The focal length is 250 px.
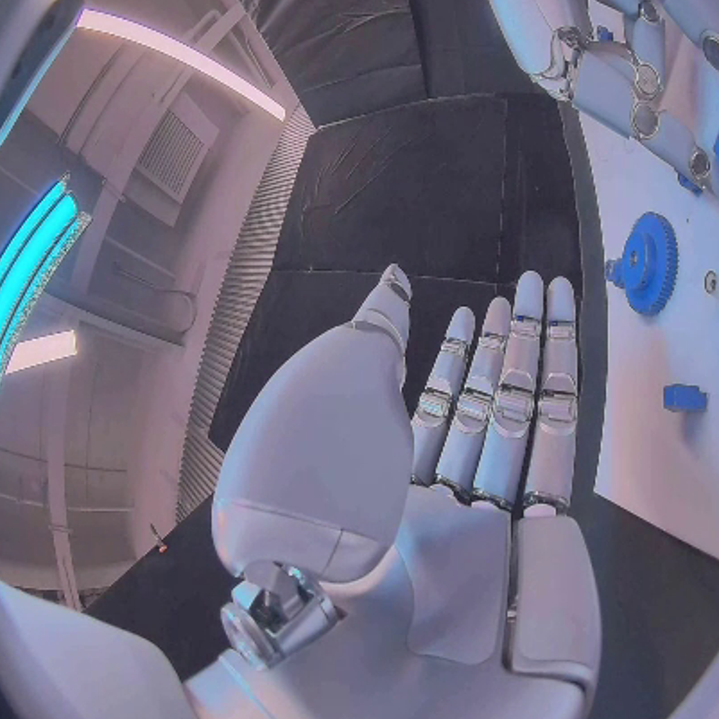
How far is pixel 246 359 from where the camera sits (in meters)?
1.10

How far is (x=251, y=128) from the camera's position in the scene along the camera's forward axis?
5.463ft

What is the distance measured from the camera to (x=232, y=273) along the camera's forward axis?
1467mm

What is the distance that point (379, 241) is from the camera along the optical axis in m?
0.85

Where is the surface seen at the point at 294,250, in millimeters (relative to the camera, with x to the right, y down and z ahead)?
(-305, -402, 1059)

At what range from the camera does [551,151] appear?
1.867 feet

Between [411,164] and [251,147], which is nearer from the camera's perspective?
[411,164]

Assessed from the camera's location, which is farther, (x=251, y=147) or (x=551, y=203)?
(x=251, y=147)

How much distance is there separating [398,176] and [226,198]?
4.979ft

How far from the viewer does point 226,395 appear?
112.9 cm

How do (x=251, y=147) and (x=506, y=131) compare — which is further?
(x=251, y=147)

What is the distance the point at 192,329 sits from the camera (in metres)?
1.62

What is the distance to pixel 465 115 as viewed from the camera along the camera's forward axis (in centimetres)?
76.1

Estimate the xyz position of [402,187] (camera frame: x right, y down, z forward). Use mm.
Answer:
(159, -537, 835)

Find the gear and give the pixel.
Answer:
[644,262]

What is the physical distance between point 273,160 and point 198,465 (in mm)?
1790

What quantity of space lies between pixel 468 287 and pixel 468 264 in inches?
2.52

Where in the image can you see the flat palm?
(468, 447)

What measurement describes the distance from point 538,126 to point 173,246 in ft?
8.60
